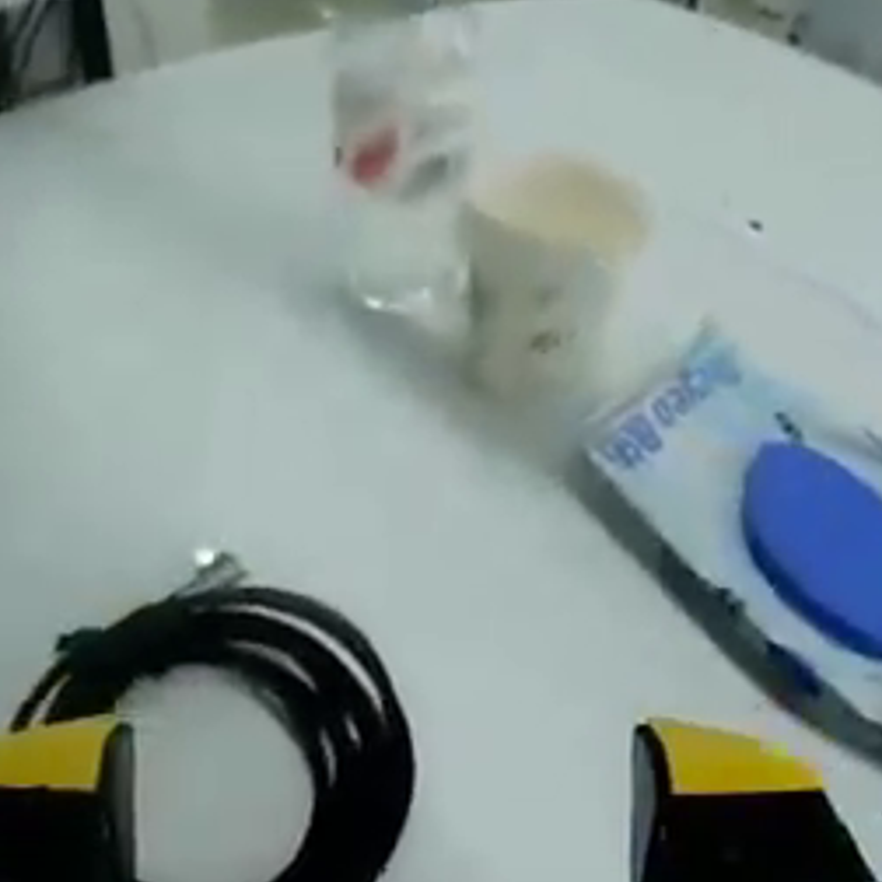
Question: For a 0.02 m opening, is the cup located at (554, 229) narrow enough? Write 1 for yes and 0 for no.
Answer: 0

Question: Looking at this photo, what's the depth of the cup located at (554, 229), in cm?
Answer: 24.6 cm.

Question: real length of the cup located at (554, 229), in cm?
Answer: 9.1 cm.

